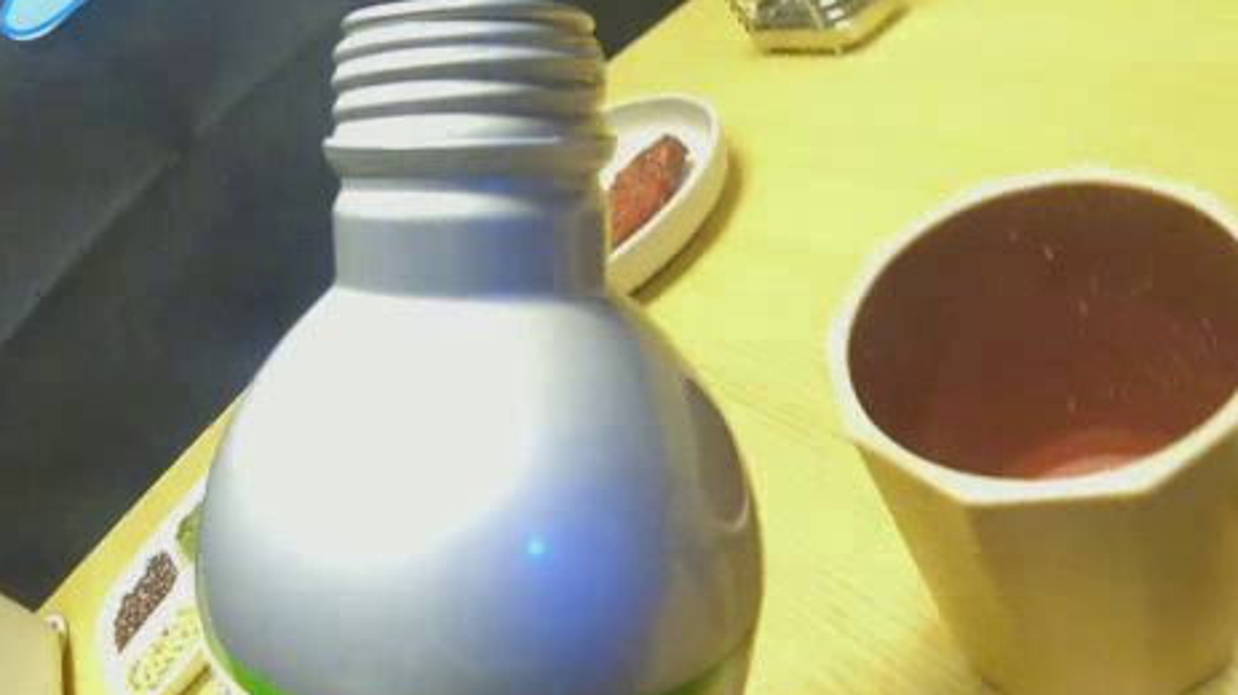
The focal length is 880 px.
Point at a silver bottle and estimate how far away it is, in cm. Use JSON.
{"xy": [474, 535], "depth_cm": 7.4}
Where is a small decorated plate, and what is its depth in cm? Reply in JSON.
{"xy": [153, 629], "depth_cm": 44.6}
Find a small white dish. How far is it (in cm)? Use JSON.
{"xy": [675, 116], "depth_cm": 47.8}
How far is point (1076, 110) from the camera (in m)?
0.299
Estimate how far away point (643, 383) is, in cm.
8.2
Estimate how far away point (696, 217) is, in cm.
39.8
